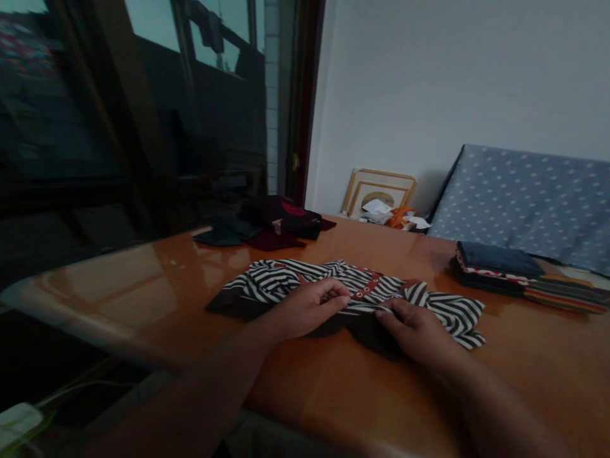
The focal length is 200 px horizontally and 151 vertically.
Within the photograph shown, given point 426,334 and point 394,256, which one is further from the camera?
point 394,256

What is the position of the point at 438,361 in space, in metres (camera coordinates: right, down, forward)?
(0.160, 0.213, 0.211)

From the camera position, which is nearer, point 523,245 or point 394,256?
point 394,256

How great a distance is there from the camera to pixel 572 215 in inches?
34.22

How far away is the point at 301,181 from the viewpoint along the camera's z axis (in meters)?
1.48

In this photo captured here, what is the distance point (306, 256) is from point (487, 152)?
121.0 cm

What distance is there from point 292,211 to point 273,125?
1.06m

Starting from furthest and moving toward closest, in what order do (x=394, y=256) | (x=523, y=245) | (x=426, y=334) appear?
(x=523, y=245) → (x=394, y=256) → (x=426, y=334)

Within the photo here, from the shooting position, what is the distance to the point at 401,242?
2.302 ft

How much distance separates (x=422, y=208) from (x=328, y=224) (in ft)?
2.93

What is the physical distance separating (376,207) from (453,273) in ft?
3.27

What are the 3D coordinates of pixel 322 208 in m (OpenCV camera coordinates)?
(0.162, -0.235, 1.778)

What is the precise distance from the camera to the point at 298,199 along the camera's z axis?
1.55 meters

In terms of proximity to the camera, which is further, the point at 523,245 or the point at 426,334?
the point at 523,245

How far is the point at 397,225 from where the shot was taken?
1.24 m

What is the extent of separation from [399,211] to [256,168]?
4.873ft

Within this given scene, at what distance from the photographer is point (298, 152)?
4.516ft

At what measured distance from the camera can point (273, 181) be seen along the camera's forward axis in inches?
64.10

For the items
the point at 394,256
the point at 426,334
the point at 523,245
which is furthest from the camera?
the point at 523,245

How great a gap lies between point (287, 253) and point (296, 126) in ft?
3.74

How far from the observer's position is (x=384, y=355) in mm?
272

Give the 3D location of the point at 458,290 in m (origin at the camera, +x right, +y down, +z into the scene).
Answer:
(0.383, 0.204, 0.436)

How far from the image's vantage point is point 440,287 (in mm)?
444
